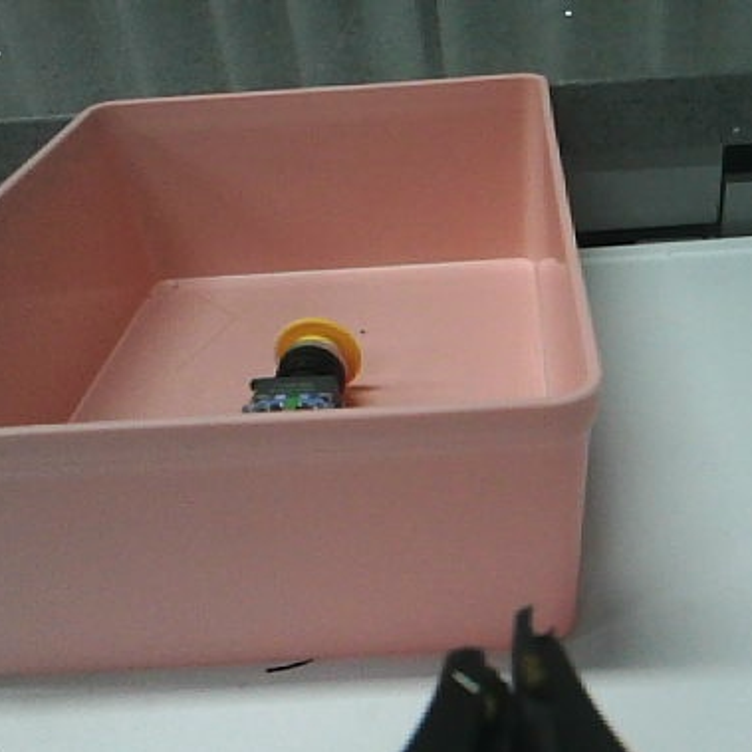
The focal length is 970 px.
### Panning which way, right or left, would carry the pink bin at [239, 506] out of view before it ever reaches the centre?
Right.

### Which way, left or right, is the wrong direction to pan the camera to centre the pink bin at [239, 506]?
Right.

